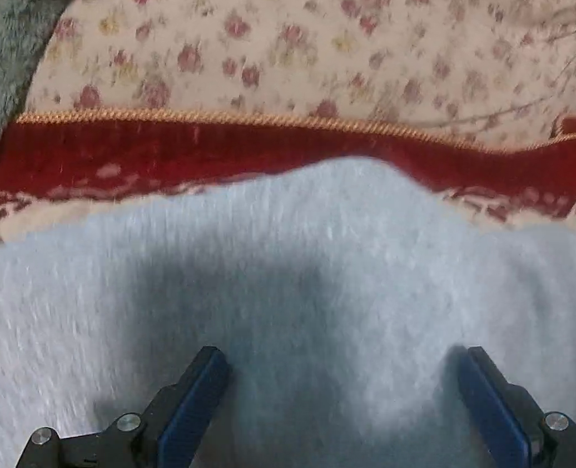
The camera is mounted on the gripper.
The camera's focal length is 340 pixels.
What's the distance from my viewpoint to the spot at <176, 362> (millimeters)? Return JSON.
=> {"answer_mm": 111}
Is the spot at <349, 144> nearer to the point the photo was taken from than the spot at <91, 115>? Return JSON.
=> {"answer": false}
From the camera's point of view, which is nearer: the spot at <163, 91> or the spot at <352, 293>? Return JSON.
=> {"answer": "spot at <352, 293>"}
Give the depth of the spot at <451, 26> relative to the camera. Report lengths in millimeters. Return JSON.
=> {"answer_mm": 372}
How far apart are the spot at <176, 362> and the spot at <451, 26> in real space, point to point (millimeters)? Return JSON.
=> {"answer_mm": 497}
